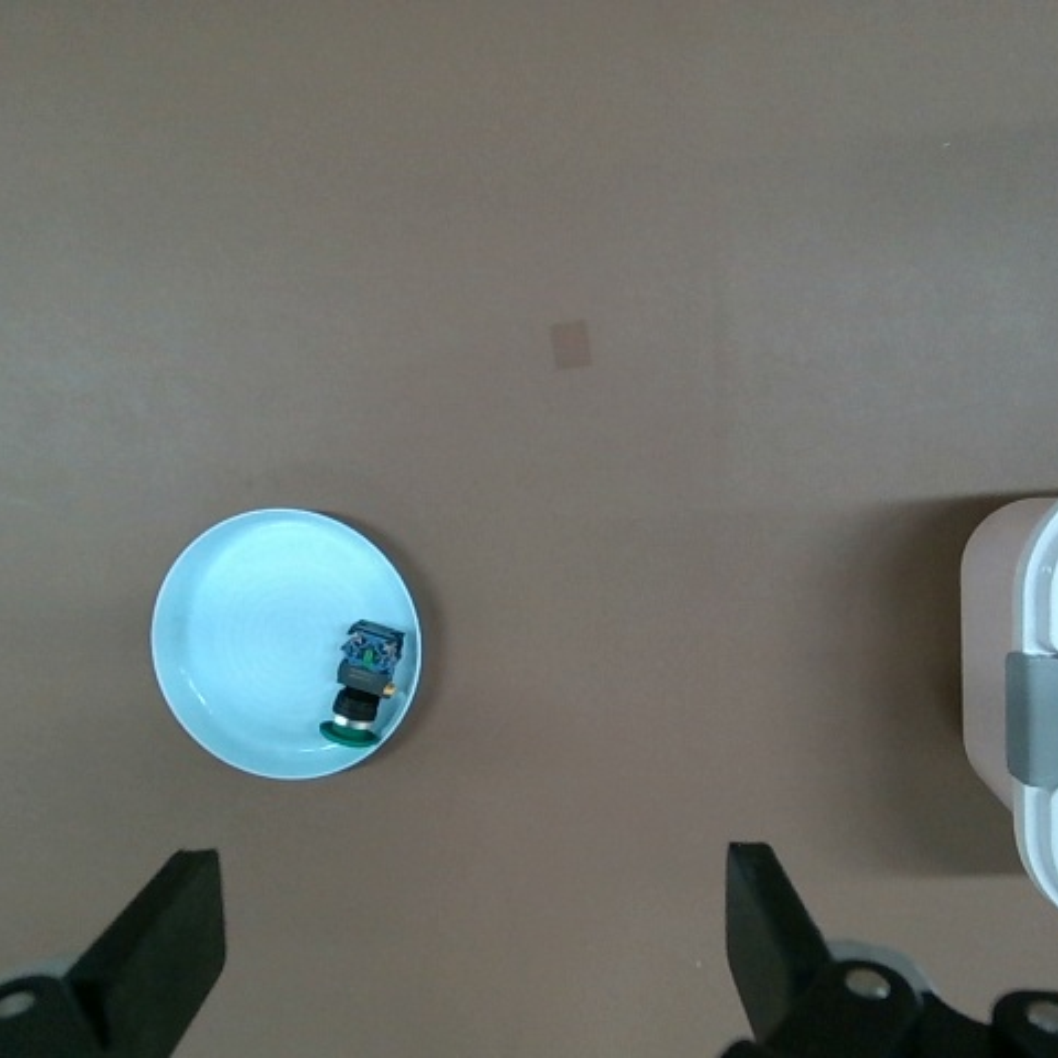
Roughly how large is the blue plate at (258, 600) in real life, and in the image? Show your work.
Physical span ≈ 18.2 cm
Edge pixels: (286, 510), (286, 776)
Apparent span = 776 − 510 = 266 px
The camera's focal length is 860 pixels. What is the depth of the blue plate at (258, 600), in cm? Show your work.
Depth = focal length × physical span ÷ apparent span = 860 × 18.2 ÷ 266 = 58.8 cm
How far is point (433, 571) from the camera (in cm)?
57.9
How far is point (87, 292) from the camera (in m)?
0.576
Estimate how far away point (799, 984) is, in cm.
11.2
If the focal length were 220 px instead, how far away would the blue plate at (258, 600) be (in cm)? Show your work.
Depth = focal length × physical span ÷ apparent span = 220 × 18.2 ÷ 266 = 15.1 cm
